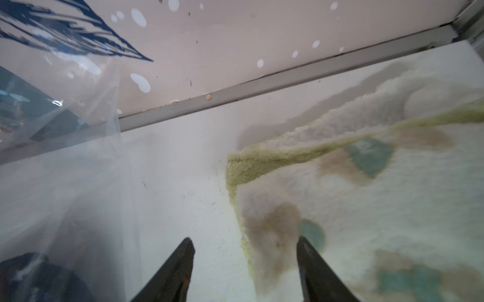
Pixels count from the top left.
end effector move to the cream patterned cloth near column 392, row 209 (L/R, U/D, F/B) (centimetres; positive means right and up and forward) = [10.0, 0.3, 2.3]
